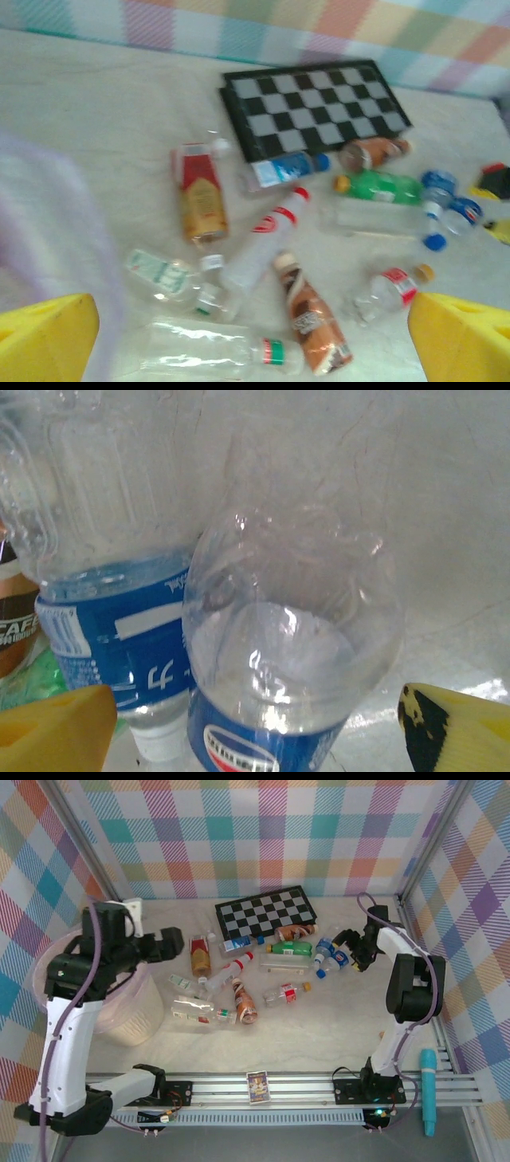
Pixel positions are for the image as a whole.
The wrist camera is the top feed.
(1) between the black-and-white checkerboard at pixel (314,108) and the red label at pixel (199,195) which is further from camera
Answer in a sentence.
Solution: Comparing the red label at pixel (199,195) and the black-and-white checkerboard at pixel (314,108), the more distant object is the black-and-white checkerboard.
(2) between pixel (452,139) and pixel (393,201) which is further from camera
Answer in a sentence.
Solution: Comparing pixel (393,201) and pixel (452,139), the more distant object is pixel (452,139).
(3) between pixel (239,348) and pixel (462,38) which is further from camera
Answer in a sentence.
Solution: Comparing pixel (462,38) and pixel (239,348), the more distant object is pixel (462,38).
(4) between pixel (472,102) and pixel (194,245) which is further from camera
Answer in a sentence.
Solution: Comparing pixel (194,245) and pixel (472,102), the more distant object is pixel (472,102).
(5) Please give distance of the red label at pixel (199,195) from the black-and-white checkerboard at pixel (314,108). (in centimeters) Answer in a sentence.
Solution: Measured in 3D, the distance from the red label at pixel (199,195) to the black-and-white checkerboard at pixel (314,108) is 29.2 centimeters.
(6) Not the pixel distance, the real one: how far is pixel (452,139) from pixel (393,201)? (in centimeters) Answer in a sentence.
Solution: A straight line from pixel (452,139) to pixel (393,201) would be 30.6 centimeters long.
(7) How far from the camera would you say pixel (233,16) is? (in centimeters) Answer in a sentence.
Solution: The estimated depth of pixel (233,16) from the camera is 56.6 centimeters.
